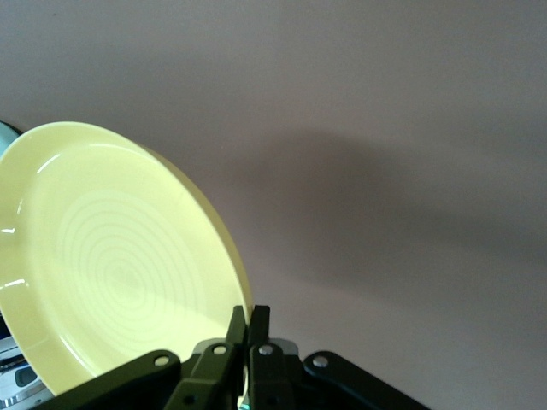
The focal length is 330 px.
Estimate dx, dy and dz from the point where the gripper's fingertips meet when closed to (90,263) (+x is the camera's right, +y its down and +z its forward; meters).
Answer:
(-0.091, -0.028, 0.017)

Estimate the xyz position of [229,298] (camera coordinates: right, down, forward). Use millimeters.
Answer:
(-22, 43, 155)

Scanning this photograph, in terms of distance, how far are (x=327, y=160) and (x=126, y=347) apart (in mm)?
268

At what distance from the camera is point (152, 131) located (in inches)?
16.63

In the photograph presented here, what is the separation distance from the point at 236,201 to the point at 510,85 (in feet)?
1.02

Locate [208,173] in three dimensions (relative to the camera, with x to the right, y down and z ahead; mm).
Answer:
(-87, -42, 425)

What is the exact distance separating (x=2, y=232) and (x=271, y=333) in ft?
1.35

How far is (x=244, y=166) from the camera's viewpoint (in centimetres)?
40.5

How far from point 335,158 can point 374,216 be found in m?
0.08

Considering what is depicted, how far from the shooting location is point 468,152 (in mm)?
327

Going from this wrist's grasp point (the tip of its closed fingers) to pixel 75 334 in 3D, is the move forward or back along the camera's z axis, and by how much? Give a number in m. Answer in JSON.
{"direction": "forward", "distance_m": 0.033}

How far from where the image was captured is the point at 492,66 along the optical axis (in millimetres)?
291

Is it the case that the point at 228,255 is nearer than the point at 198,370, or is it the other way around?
the point at 198,370

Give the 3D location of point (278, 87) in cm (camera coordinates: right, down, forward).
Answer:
(0.3, -12.7, 35.2)

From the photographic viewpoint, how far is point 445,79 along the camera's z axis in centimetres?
30.6

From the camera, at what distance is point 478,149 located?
1.061 feet

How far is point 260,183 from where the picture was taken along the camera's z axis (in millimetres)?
409

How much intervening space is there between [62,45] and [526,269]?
0.61 m

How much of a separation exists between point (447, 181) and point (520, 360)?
0.865 ft

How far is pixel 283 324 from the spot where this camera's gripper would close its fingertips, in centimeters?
36.1

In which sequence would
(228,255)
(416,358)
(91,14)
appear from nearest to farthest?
(228,255) → (91,14) → (416,358)

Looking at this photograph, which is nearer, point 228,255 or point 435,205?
point 228,255

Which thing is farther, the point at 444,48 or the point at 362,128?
the point at 362,128

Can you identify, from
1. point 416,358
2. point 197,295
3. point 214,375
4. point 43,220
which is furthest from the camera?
point 416,358

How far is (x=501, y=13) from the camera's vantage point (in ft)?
0.90

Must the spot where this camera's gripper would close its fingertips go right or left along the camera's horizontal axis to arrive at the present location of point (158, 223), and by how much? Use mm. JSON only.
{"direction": "left", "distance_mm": 44}

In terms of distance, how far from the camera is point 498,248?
35.9cm
